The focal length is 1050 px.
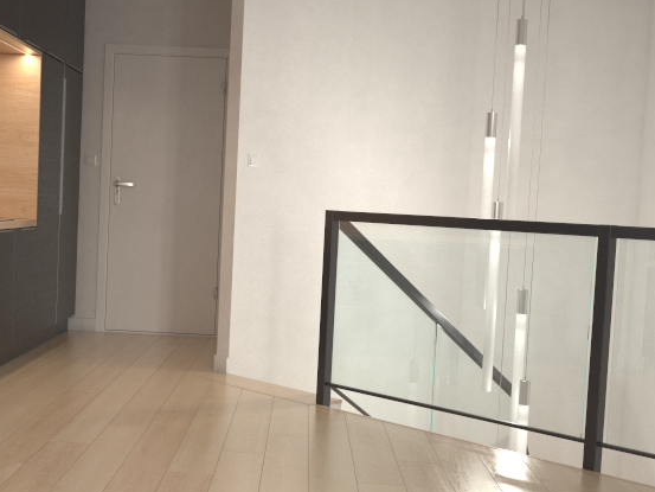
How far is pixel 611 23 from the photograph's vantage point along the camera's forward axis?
25.5 ft

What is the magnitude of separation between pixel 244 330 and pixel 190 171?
6.16 feet

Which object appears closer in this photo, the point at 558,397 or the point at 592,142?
the point at 558,397

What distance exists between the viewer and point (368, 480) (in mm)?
3973

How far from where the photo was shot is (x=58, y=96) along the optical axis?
6959mm

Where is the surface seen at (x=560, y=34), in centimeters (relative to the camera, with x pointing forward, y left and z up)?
(775, -168, 152)

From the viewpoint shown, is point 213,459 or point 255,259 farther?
point 255,259

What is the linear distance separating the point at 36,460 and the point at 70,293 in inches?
147

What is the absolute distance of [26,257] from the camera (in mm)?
6315

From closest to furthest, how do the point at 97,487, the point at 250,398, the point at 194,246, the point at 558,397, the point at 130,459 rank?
the point at 97,487, the point at 130,459, the point at 558,397, the point at 250,398, the point at 194,246

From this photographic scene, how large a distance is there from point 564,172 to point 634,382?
375 cm

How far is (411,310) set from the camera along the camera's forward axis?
16.5ft

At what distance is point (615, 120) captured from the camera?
779cm

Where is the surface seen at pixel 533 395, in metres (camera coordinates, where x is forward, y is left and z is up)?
(4.56, -0.88, -0.64)

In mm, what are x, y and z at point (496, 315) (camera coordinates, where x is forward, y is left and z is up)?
(4693, -745, -310)

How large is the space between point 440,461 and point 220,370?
2193 millimetres

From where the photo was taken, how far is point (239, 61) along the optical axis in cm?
614

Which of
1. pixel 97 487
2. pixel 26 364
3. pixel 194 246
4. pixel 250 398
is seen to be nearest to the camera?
pixel 97 487

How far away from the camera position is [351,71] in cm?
681

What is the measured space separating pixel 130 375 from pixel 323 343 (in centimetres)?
127

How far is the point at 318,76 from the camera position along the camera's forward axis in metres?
6.59

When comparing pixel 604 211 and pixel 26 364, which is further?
pixel 604 211

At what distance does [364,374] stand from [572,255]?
51.0 inches
